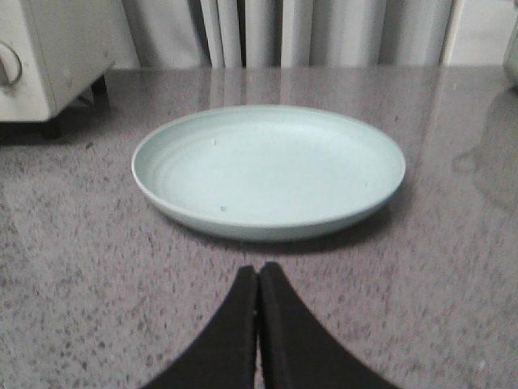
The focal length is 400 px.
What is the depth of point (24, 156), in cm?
35.5
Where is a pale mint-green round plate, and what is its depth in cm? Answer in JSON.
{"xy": [270, 173], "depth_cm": 31.7}
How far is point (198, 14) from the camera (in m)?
0.62
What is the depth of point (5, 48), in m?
0.32
